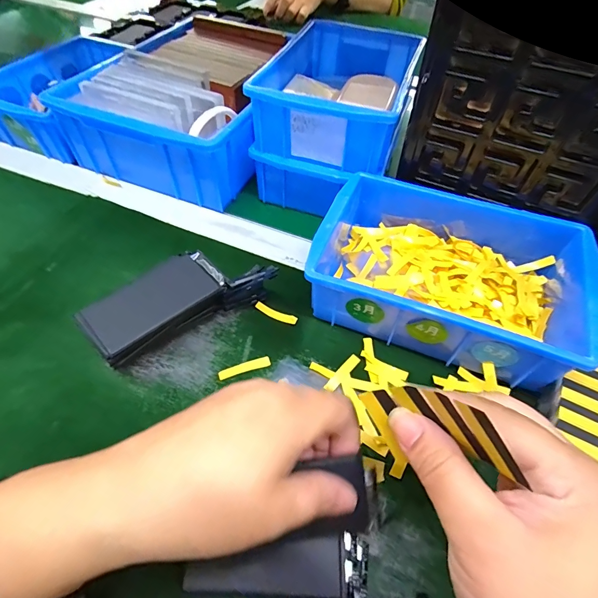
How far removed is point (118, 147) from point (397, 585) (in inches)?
17.31

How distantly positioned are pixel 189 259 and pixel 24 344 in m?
0.14

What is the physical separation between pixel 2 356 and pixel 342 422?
0.857ft

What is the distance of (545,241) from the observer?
0.31 metres

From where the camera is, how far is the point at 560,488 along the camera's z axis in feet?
0.41

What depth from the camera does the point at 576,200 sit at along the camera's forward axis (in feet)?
0.93

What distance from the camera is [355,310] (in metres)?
0.28

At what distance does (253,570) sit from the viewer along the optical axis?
0.20 meters

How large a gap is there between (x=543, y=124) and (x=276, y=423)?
0.870ft

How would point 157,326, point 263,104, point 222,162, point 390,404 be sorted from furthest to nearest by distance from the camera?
point 222,162
point 263,104
point 157,326
point 390,404

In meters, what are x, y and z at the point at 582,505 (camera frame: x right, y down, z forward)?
(0.093, 0.068, 0.121)

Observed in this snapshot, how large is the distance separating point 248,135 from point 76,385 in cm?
26.6

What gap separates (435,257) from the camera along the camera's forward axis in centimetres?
32.0

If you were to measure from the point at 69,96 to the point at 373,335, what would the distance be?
0.39 m

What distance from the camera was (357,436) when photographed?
0.642 feet

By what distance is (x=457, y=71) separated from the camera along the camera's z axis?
24.8 cm

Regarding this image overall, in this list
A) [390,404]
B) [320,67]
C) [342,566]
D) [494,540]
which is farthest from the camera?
[320,67]

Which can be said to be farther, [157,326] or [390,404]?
[157,326]

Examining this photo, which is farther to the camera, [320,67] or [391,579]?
[320,67]

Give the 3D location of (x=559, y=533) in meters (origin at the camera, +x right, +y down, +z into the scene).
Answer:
(0.085, 0.076, 0.120)

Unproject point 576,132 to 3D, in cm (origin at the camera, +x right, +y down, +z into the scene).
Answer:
(18.5, -11.1, 24.7)

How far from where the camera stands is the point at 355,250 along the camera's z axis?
0.34 m

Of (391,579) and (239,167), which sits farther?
(239,167)
